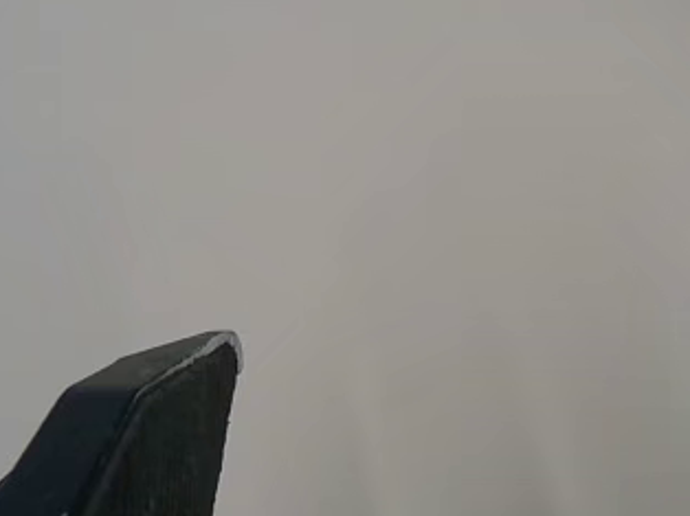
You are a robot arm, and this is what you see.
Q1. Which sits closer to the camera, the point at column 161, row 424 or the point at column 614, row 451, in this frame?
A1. The point at column 161, row 424, by the look of it.

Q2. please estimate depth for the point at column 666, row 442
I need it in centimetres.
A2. 15.0 cm, roughly.

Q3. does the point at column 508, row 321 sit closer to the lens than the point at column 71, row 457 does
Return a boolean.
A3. false

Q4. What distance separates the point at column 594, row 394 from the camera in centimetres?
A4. I'd estimate 15.8 cm.

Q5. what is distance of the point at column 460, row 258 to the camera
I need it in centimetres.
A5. I'd estimate 18.1 cm.

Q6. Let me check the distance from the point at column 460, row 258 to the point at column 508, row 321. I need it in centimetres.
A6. The distance is about 1.9 cm.

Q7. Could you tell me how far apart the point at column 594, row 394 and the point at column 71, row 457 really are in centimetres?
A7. The distance is about 11.2 cm.

